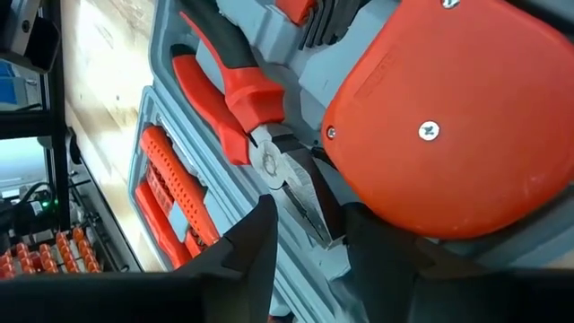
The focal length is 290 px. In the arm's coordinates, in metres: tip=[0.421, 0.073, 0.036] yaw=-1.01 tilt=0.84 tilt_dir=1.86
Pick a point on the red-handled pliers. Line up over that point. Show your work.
Red-handled pliers: pixel (309, 198)
Where the gripper would land: (314, 212)
Gap right in the image ≈ 0.005 m
Gap up in the image ≈ 0.008 m
Image right, in the arm's axes = (cos(yaw), sin(yaw)) = (cos(-1.01), sin(-1.01)) = (0.532, -0.847)
Image up, in the arm's axes = (-sin(yaw), cos(yaw)) = (0.847, 0.532)
Move = gap right × image right + gap up × image up = 0.005 × (0.532, -0.847) + 0.008 × (0.847, 0.532) = (0.009, 0.000) m
New position = tip + move = (0.421, 0.073) + (0.009, 0.000) = (0.430, 0.073) m
Length of the move = √(0.009² + 0.000²) = 0.009 m
Already lined up (within 0.02 m)? 0.009 < 0.02, so yes
